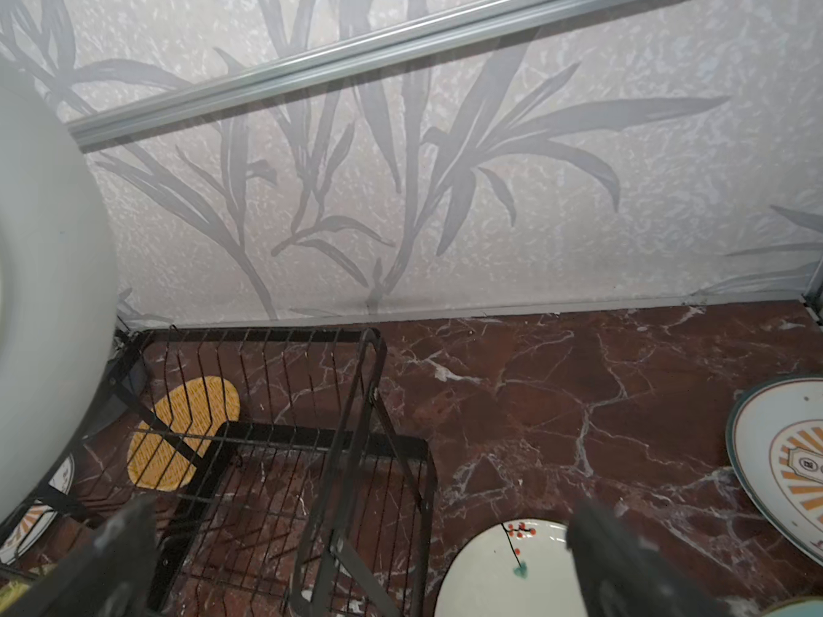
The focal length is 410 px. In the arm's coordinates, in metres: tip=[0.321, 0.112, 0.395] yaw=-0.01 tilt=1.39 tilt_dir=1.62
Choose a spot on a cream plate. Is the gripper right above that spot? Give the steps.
Cream plate: pixel (509, 596)
Going straight down, the gripper lands: below the picture
Offset right in the picture ≈ 0.029 m
Offset up in the picture ≈ 0.097 m
Picture right, in the arm's axes = (cos(yaw), sin(yaw)) = (cos(-0.01), sin(-0.01)) = (1.000, -0.010)
Picture up, in the arm's axes = (-sin(yaw), cos(yaw)) = (0.010, 1.000)
Move = offset right × picture right + offset up × picture up = 0.029 × (1.000, -0.010) + 0.097 × (0.010, 1.000) = (0.030, 0.097) m
New position = tip + move = (0.321, 0.112) + (0.030, 0.097) = (0.351, 0.209) m
Length of the move = √(0.030² + 0.097²) = 0.102 m
Lined up (within 0.02 m)? 0.102 ≥ 0.02, so no
